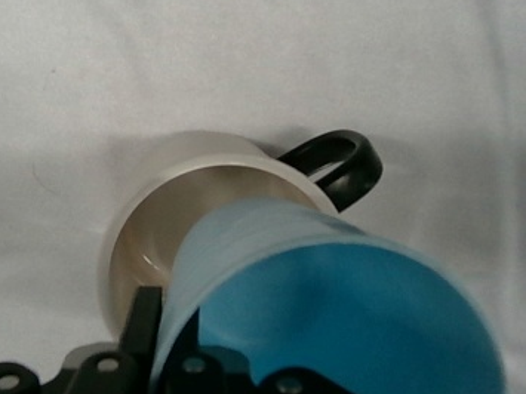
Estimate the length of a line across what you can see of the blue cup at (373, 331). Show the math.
Real size ~ 8.0 cm
Opposite edges: (170, 286), (499, 360)
Size in the image = sqrt((499 - 170)**2 + (360 - 286)**2) = 337 px
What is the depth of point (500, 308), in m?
0.32
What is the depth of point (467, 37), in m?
0.30
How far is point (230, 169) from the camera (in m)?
0.28
